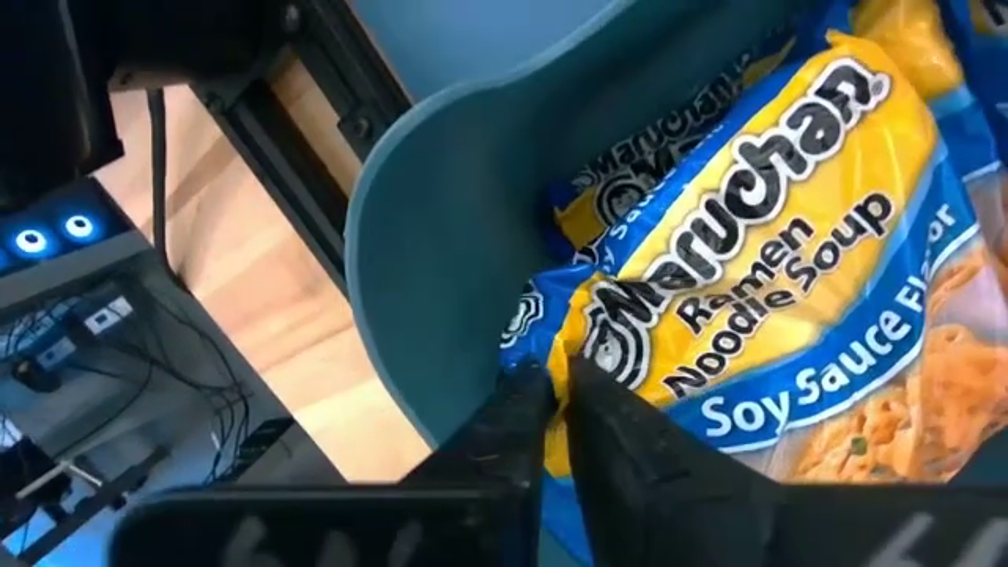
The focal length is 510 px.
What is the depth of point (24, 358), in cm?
153.2
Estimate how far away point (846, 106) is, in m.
0.10
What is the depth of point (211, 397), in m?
1.33
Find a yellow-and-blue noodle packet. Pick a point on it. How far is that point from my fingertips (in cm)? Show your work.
Where the fingertips would meet: pixel (555, 377), depth: about 11.0 cm
Yellow-and-blue noodle packet: pixel (781, 300), depth: about 11.1 cm
Forward = object depth - fingertip depth = 11.1 - 11.0 = 0.1 cm
Right of the fingertips: about 5.0 cm
Down from the fingertips: about -1.7 cm
Total distance = sqrt(forward^2 + right^2 + down^2) = sqrt(0.1^2 + 5.0^2 + (-1.7)^2) = 5.3 cm
